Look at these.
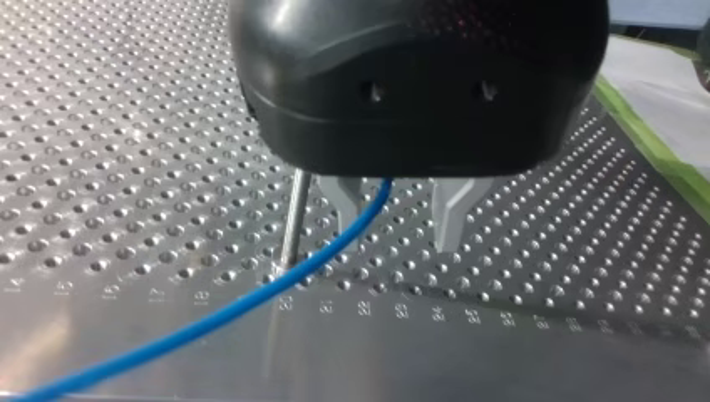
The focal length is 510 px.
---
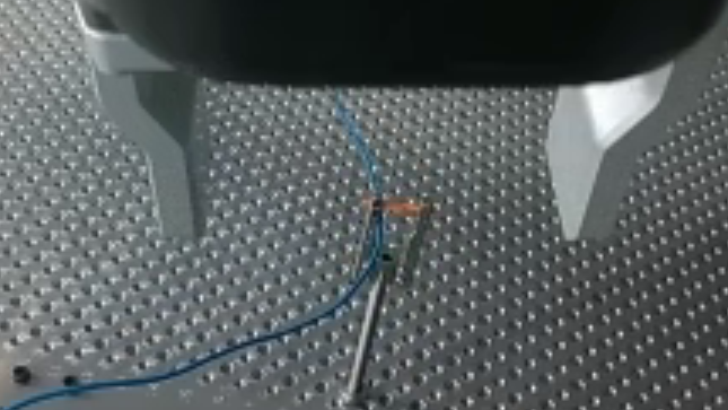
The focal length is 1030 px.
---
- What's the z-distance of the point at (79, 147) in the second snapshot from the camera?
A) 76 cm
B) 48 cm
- A)
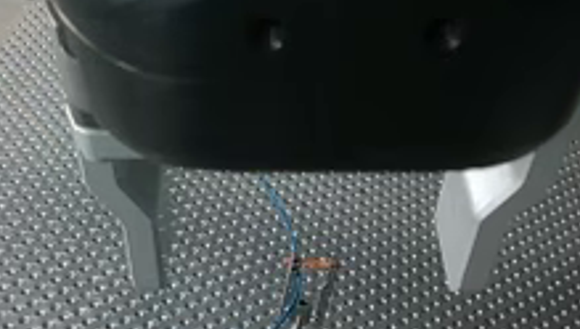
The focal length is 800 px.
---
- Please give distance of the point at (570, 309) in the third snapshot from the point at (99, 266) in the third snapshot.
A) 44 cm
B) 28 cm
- A)
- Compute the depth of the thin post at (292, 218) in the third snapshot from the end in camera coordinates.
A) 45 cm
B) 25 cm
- B)
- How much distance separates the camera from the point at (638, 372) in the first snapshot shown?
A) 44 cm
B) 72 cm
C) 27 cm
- C)
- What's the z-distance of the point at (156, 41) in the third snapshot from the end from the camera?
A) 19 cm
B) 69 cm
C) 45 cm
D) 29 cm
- C)
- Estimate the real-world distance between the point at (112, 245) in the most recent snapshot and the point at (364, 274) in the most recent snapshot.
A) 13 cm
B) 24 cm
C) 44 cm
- B)
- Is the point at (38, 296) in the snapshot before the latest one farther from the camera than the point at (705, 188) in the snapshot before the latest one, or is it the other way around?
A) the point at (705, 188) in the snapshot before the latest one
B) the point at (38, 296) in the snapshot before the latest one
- A)
